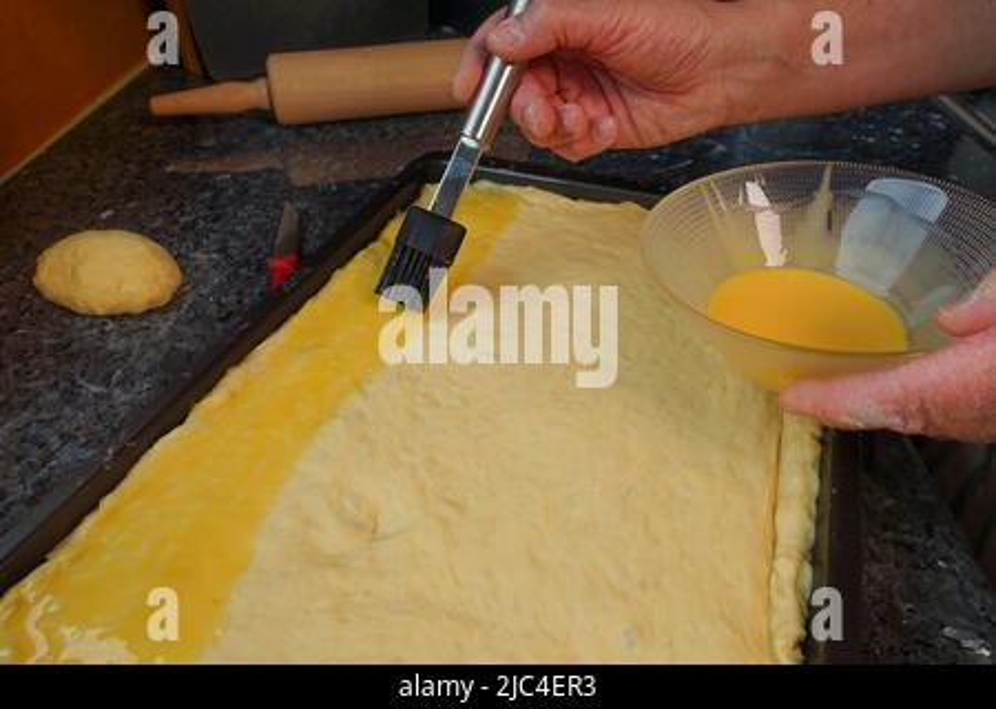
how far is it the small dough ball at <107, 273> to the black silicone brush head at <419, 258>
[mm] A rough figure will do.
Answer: ~224 millimeters
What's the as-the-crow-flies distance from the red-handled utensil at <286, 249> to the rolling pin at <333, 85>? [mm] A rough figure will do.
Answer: ~233 millimeters
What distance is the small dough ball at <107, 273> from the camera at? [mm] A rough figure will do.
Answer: ~959 millimeters
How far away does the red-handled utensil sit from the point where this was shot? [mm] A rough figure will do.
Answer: ~1008 millimeters
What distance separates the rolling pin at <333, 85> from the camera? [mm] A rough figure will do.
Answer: ~1183 millimeters
